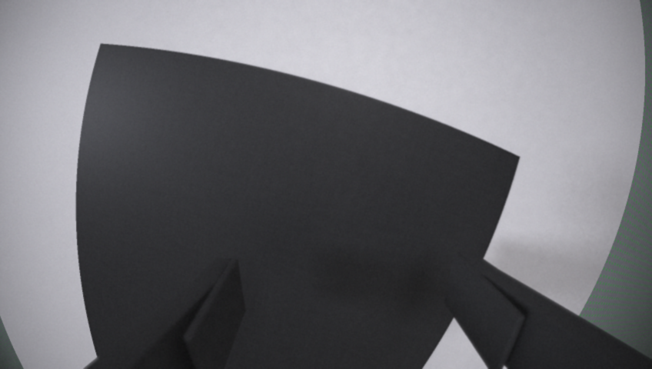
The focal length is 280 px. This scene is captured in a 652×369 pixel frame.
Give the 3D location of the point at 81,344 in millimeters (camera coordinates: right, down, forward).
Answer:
(-199, 130, 138)

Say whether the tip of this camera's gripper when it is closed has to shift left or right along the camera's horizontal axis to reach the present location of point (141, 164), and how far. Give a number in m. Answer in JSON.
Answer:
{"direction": "left", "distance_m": 0.095}

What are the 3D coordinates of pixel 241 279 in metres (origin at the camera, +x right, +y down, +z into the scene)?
(-0.039, 0.044, 0.122)

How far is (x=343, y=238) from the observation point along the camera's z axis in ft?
0.387

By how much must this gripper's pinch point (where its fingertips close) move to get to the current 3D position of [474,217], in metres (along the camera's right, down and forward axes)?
(0.060, -0.021, 0.021)

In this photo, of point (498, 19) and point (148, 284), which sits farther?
point (148, 284)

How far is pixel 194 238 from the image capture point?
0.388ft

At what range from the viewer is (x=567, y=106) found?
10.7cm

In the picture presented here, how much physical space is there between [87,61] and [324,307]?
0.181 metres

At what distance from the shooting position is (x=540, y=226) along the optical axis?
118mm

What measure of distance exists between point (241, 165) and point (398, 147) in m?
0.065

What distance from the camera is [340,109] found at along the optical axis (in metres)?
0.108

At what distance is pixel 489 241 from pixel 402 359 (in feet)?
0.264

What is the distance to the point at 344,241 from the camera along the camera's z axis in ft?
0.387

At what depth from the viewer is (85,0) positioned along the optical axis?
95mm

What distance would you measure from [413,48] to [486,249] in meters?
0.100

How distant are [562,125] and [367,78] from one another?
4.30 inches

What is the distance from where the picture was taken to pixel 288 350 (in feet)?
0.425

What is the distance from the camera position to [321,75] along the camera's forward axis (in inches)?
4.19

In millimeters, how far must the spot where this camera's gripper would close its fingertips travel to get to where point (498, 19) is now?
138

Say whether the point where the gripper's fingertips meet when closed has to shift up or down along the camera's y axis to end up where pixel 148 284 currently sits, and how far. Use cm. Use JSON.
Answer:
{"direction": "down", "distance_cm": 1.8}

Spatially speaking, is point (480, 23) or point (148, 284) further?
point (148, 284)

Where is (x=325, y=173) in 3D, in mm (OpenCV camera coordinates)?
(0, -4, 113)

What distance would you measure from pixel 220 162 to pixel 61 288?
0.171 meters
